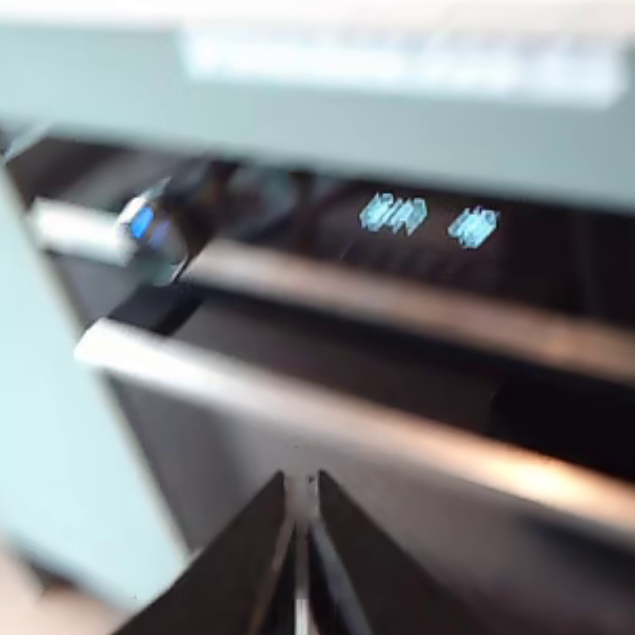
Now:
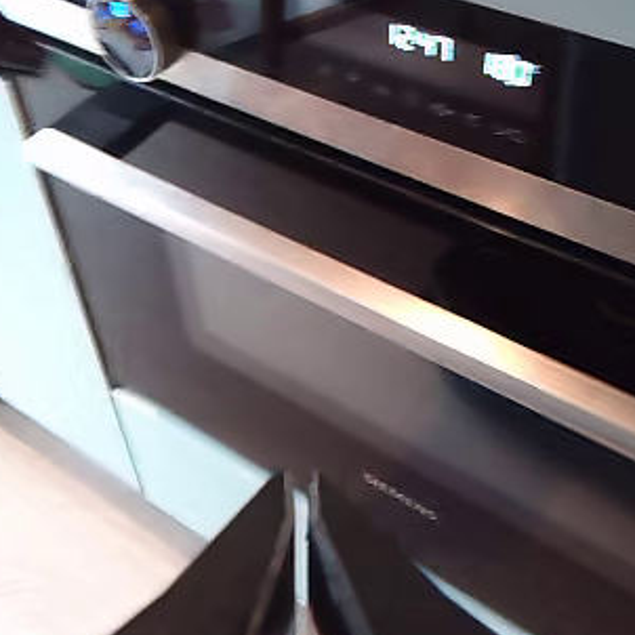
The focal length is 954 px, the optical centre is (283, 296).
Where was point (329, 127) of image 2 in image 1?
[334, 292]
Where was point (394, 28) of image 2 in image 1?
[370, 206]
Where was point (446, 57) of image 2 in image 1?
[417, 224]
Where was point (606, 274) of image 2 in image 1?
[596, 389]
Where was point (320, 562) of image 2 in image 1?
on the gripper
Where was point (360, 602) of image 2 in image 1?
on the gripper
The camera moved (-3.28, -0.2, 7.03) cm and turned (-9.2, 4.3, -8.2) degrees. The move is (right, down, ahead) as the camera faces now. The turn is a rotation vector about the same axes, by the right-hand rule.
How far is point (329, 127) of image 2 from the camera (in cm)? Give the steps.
Match in image 1: (334, 292)
Lens distortion: small
With the camera's turn undone = (334, 292) rotated by (9.2, -4.3, 8.2) degrees = (274, 140)
Parallax in x = 274 - 329 = -55 px
Pixels from centre = 274 - 283 = -9 px
Depth = (focal length × move right - pixels from centre × move ahead) / parallax = (954 × (-3.28) - (-9) × 7.03) / (-55) = (-3129.12 - (-63.27)) / (-55) = -3065.85 / (-55) = 55.7 cm
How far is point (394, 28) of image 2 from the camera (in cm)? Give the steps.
Match in image 1: (370, 206)
Lens distortion: small
With the camera's turn undone = (370, 206) rotated by (9.2, -4.3, 8.2) degrees = (323, 58)
Parallax in x = 323 - 394 = -71 px
Pixels from centre = 323 - 283 = 40 px
Depth = (focal length × move right - pixels from centre × move ahead) / parallax = (954 × (-3.28) - 40 × 7.03) / (-71) = (-3129.12 - 281.2) / (-71) = -3410.32 / (-71) = 48.0 cm
